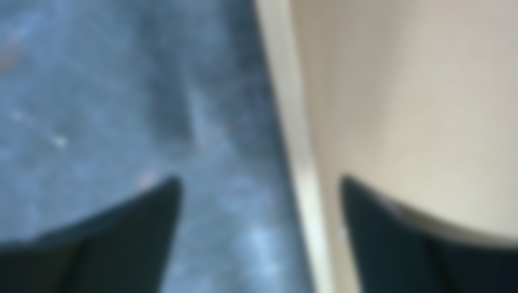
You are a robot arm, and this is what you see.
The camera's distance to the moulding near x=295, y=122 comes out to 0.157 metres.
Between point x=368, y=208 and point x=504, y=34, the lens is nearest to point x=368, y=208.
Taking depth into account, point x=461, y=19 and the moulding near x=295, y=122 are 0.107 metres apart.
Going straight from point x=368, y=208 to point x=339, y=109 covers 0.077 metres.
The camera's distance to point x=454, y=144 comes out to 0.185 metres.
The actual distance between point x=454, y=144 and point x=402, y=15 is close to 0.099 metres.
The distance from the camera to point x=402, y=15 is 0.145 metres.
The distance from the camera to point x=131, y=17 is 0.139 metres.
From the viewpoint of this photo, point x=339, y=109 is 0.168 metres away.
